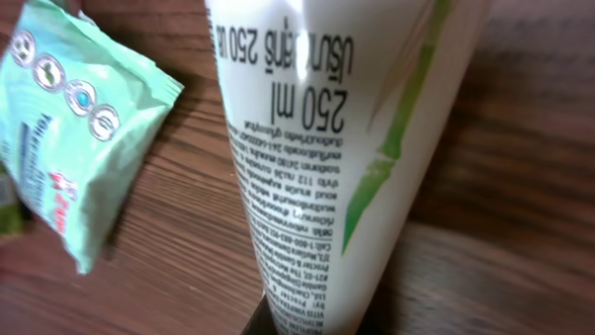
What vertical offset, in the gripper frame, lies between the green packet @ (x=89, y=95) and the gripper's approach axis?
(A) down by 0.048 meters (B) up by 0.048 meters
(B)
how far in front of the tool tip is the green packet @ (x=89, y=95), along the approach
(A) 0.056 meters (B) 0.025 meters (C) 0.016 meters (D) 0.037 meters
(A)
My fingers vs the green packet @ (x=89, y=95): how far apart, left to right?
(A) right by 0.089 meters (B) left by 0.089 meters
(B)
